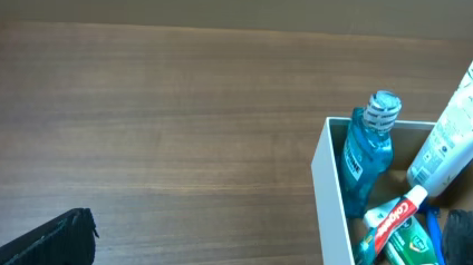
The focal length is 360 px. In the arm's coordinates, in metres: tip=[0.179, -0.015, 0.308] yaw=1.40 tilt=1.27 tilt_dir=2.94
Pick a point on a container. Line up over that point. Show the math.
Container: at (331, 221)
Spot straight below the gripper: below the image
Gap right in the image ≈ 0.093 m
Gap up in the image ≈ 0.144 m
Image right, in the arm's axes = (cos(yaw), sin(yaw)) = (cos(1.40), sin(1.40)) = (0.170, 0.985)
Image up, in the arm's axes = (-sin(yaw), cos(yaw)) = (-0.985, 0.170)
Move = gap right × image right + gap up × image up = 0.093 × (0.170, 0.985) + 0.144 × (-0.985, 0.170) = (-0.126, 0.116) m
New position = tip + move = (0.179, -0.015) + (-0.126, 0.116) = (0.053, 0.101) m
Length of the move = √((-0.126)² + 0.116²) = 0.171 m
Lined up to begin with (within 0.02 m)? 0.171 ≥ 0.02, so no
